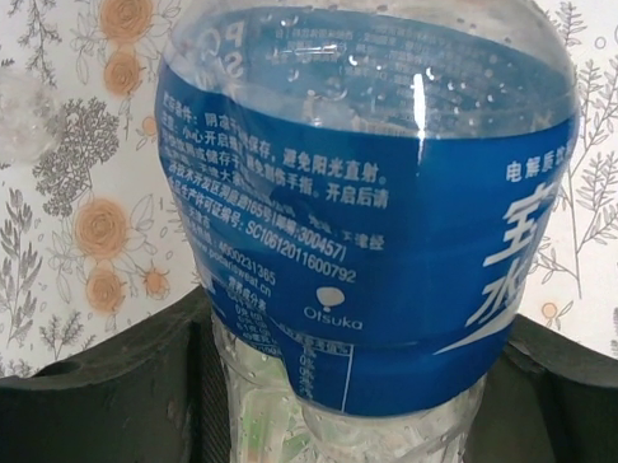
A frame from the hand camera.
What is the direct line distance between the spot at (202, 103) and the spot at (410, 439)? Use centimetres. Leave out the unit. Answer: 6.3
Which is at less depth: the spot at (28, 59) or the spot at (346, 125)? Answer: spot at (346, 125)
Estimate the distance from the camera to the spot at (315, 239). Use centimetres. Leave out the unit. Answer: 6.8
